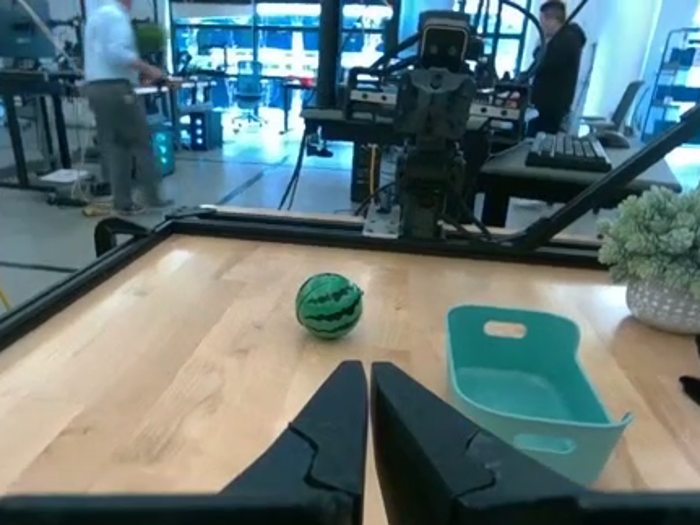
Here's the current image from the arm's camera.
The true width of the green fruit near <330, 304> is 5.8cm.
